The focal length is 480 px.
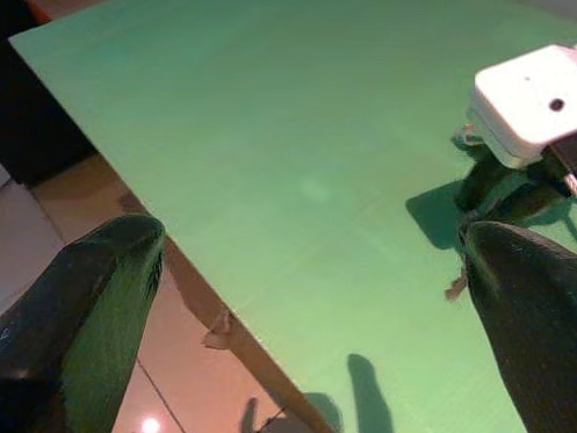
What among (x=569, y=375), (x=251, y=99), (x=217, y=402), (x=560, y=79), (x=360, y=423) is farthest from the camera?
(x=217, y=402)

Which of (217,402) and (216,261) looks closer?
(216,261)

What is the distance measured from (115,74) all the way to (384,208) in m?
0.292

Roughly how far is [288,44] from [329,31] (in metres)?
0.047

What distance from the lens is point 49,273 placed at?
7.0cm

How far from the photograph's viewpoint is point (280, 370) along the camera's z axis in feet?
0.879

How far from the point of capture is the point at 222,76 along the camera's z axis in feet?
1.432

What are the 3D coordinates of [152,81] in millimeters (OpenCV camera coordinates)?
(-129, -127, 434)

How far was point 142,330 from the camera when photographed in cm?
9.2

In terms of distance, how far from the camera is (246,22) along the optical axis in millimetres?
495

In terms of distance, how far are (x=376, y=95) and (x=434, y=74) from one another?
6.2 cm

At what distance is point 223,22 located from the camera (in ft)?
1.632

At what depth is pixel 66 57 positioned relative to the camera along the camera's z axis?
46.5cm

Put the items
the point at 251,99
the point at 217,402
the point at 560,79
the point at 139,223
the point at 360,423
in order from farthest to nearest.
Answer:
the point at 217,402
the point at 251,99
the point at 360,423
the point at 560,79
the point at 139,223

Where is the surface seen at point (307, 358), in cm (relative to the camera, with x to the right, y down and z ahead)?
(1.0, 8.1, 26.8)

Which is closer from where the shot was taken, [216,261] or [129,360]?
[129,360]

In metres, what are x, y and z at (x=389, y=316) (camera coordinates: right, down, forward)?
(0.060, 0.060, 0.282)

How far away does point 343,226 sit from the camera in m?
0.323

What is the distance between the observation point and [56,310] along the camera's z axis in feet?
0.205

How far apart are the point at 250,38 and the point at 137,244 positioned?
1.425ft

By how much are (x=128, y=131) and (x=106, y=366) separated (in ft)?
1.145

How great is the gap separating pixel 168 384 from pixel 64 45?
561mm

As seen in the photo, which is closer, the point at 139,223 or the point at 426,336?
the point at 139,223
